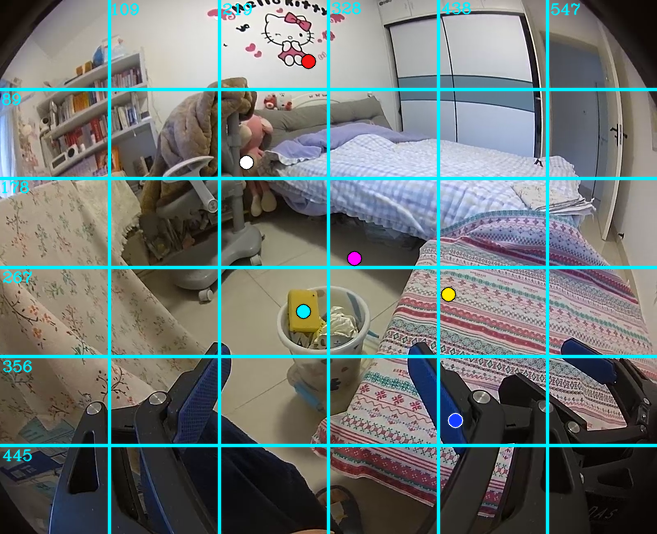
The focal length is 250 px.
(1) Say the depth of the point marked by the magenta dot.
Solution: 123.1cm
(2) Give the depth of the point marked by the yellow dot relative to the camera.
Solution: 47.9cm
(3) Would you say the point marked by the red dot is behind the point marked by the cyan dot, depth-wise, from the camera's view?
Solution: Yes
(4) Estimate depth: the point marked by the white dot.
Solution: 142.2cm
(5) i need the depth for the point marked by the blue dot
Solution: 6.3cm
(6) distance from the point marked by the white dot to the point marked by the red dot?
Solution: 126.3cm
